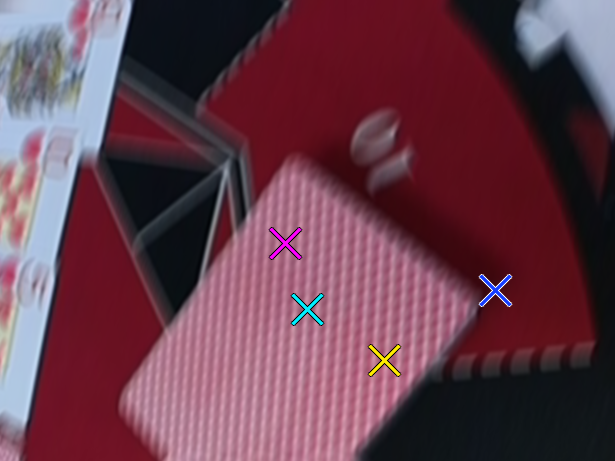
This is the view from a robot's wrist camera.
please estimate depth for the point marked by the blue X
176 mm
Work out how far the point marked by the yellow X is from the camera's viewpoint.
172 mm
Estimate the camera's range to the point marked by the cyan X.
182 mm
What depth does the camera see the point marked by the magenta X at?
188 mm
